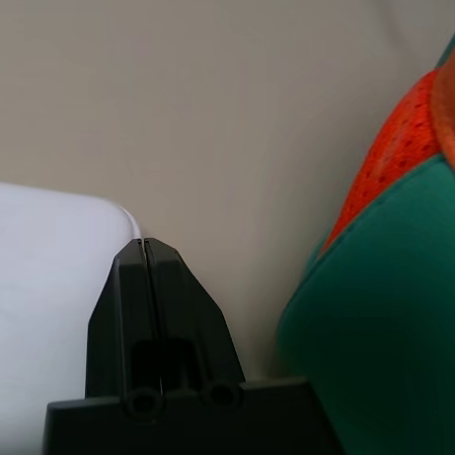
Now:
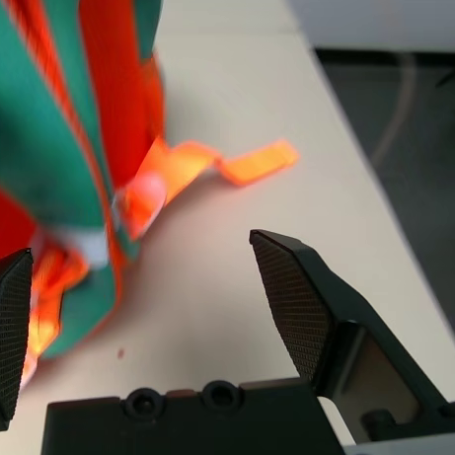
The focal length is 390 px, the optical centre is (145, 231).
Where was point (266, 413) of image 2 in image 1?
on the gripper
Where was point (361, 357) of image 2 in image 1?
on the gripper
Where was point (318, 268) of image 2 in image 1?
on the gripper
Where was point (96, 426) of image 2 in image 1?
on the gripper
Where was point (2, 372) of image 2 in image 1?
on the gripper
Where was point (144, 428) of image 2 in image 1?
on the gripper
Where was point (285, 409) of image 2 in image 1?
on the gripper
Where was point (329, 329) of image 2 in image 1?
on the gripper
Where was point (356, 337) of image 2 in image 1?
on the gripper
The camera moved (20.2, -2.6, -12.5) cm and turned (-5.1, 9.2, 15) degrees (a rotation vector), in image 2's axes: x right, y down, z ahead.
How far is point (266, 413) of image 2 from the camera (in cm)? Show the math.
Same point in image 1: it moves with the camera, so can't triangulate
Depth by eye ≈ 6.2 cm
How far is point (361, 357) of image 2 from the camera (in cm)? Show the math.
Same point in image 1: it moves with the camera, so can't triangulate
Depth by eye ≈ 7.9 cm
